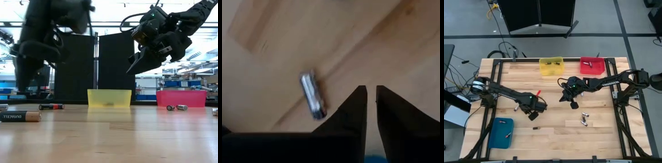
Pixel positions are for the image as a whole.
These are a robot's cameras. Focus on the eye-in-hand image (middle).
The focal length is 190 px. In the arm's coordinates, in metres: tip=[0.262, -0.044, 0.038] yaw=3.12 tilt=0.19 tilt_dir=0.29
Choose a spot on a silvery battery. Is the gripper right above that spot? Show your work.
Silvery battery: pixel (311, 94)
Where the gripper would land: (378, 63)
Offset right in the image ~ -0.059 m
Offset up in the image ~ -0.034 m
Image right, in the arm's axes = (cos(yaw), sin(yaw)) = (cos(3.12), sin(3.12)) = (-1.000, 0.022)
Image up, in the arm's axes = (-sin(yaw), cos(yaw)) = (-0.022, -1.000)
Move = offset right * image right + offset up * image up = -0.059 * (-1.000, 0.022) + (-0.034) * (-0.022, -1.000) = (0.060, 0.033) m
Goal = tip + move = (0.262, -0.044) + (0.060, 0.033) = (0.322, -0.011) m
Distance to move = sqrt(0.060**2 + 0.033**2) = 0.068 m
Lined up (within 0.02 m)? 0.068 >= 0.02, so no
